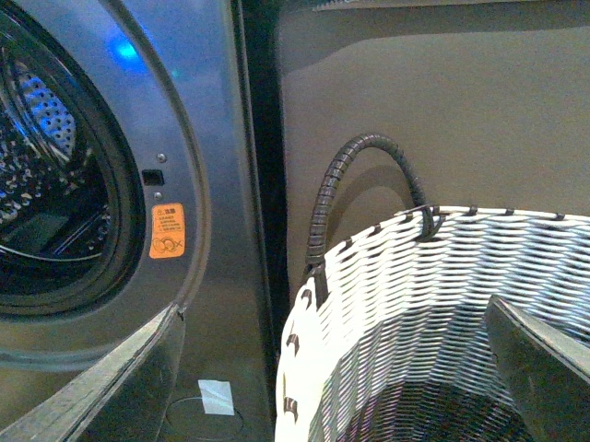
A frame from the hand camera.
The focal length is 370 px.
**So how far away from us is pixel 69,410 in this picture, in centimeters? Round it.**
Maybe 6 cm.

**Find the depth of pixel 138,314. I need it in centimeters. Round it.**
41 cm from the camera.

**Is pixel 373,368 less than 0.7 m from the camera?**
yes

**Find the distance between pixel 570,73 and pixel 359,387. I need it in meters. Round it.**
It comes to 0.35 m.

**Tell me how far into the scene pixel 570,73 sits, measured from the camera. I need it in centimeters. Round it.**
I'd say 28 cm.

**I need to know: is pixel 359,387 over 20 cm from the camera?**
yes

